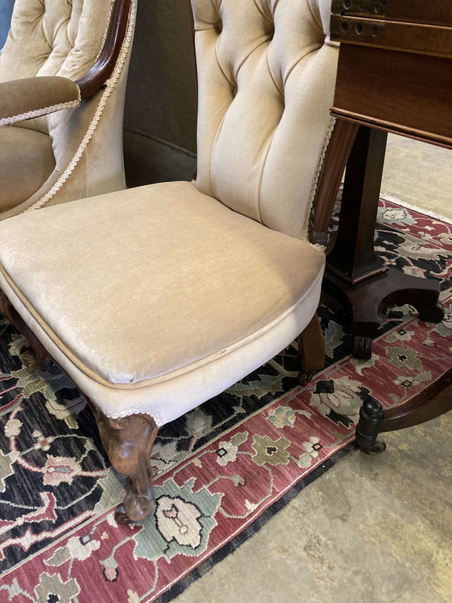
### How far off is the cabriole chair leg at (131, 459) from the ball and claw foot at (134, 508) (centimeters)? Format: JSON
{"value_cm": 12.5}

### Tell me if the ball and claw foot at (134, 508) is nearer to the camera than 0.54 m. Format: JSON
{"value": false}

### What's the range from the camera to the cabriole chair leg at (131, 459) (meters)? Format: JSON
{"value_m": 1.157}

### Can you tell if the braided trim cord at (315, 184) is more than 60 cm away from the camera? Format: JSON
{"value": true}

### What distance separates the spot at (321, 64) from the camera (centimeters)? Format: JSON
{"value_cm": 115.3}

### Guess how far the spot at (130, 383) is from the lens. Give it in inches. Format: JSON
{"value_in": 42.3}

